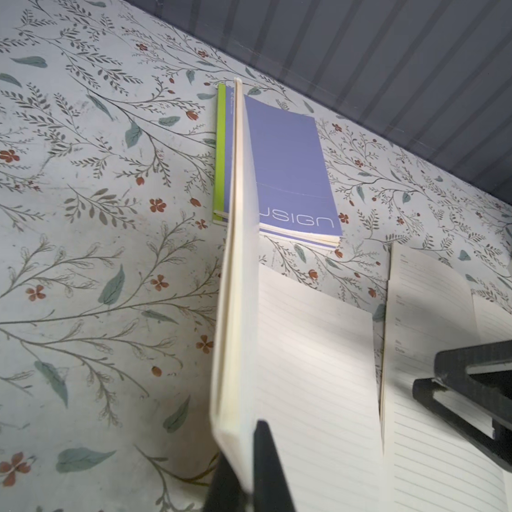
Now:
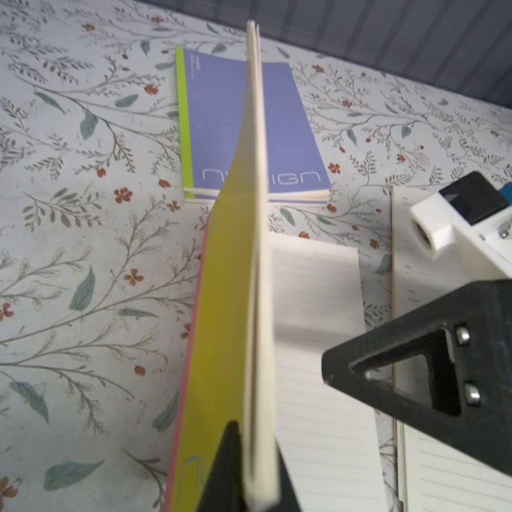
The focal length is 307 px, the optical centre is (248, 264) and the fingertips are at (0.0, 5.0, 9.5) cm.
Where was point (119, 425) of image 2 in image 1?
[132, 420]
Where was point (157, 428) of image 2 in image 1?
[167, 428]
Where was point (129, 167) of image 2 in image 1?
[165, 181]
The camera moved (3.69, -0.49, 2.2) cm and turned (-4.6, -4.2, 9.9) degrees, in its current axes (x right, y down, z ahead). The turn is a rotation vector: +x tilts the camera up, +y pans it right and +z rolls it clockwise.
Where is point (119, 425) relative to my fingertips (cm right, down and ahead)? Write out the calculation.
Same point in image 1: (132, 420)
Lens distortion: small
Without the rotation = (132, 420) rotated by (4.6, 4.2, -9.9) degrees = (185, 402)
Parallax in x = 185 - 119 = 66 px
Pixels from centre = 185 - 248 = -63 px
Depth = (focal length · move right - pixels from centre · move ahead) / parallax = (307 · 3.69 - (-63) · 2.2) / 66 = (1132.83 - (-138.6)) / 66 = 1271.43 / 66 = 19.3 cm
Right of the camera ≈ -8.1 cm
Down from the camera ≈ 9.5 cm
From the fingertips = (right, down, depth) - fingertips = (-8.1, 9.5, 19.3) - (0.0, 5.0, 9.5) = (-8.1, 4.5, 9.8) cm
If I closed now, would that point be between the fingertips? no
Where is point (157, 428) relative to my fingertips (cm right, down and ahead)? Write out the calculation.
Same point in image 1: (167, 428)
Lens distortion: small
Without the rotation = (167, 428) rotated by (4.6, 4.2, -9.9) degrees = (219, 405)
Parallax in x = 219 - 157 = 62 px
Pixels from centre = 219 - 248 = -29 px
Depth = (focal length · move right - pixels from centre · move ahead) / parallax = (307 · 3.69 - (-29) · 2.2) / 62 = (1132.83 - (-63.8)) / 62 = 1196.63 / 62 = 19.3 cm
Right of the camera ≈ -5.7 cm
Down from the camera ≈ 9.7 cm
From the fingertips = (right, down, depth) - fingertips = (-5.7, 9.7, 19.3) - (0.0, 5.0, 9.5) = (-5.7, 4.7, 9.8) cm
If I closed now, would that point be between the fingertips? no
